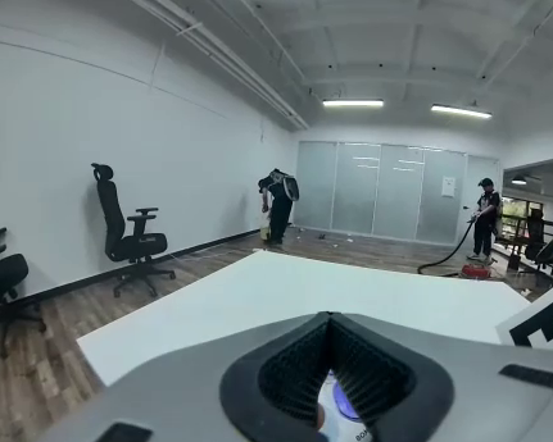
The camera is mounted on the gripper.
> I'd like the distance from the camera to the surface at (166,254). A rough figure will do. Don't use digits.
Two hundred thirty-eight centimetres.
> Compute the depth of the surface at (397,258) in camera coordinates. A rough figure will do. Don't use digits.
Two hundred sixty-six centimetres.
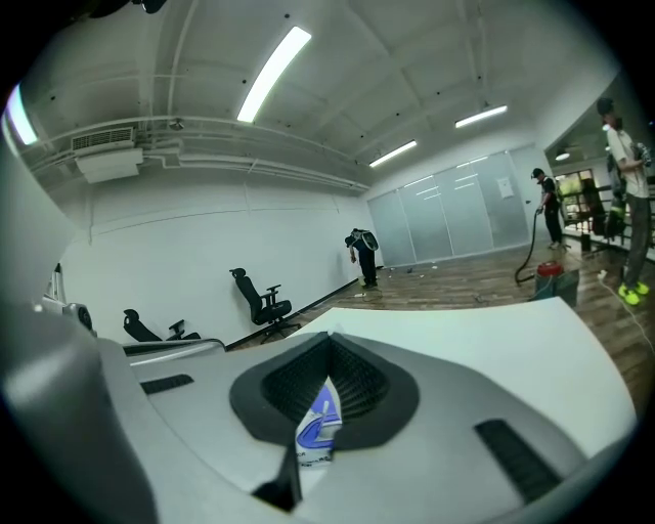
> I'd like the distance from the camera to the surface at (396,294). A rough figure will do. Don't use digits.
Two hundred forty-three centimetres.
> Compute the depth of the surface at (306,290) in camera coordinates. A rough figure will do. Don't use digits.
Two hundred ninety-two centimetres.
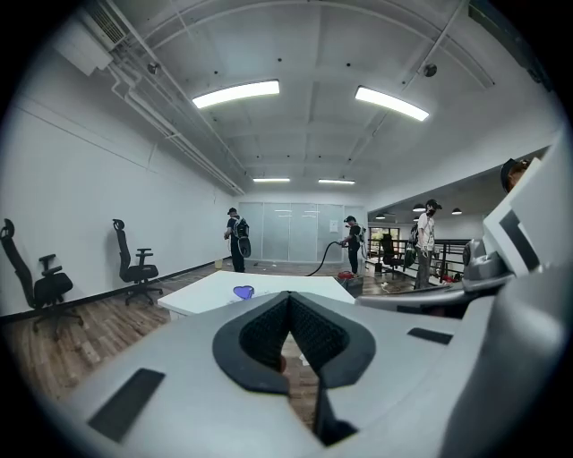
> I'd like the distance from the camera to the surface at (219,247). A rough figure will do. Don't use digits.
Four hundred twelve centimetres.
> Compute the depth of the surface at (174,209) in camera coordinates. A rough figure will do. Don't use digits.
Two hundred thirty-five centimetres.
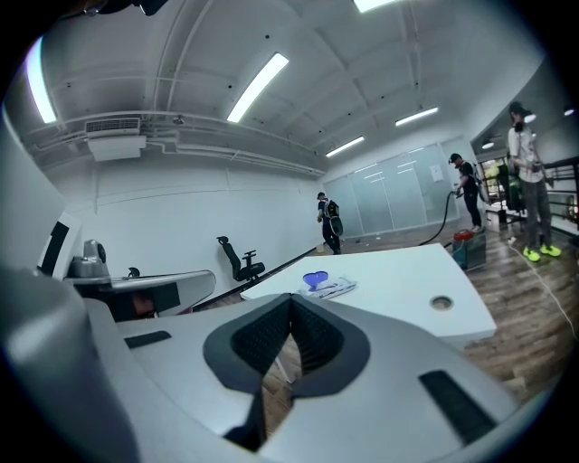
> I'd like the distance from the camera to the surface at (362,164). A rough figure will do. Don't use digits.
Three hundred ninety-six centimetres.
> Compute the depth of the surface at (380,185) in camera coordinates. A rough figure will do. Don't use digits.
Three hundred seventy-three centimetres.
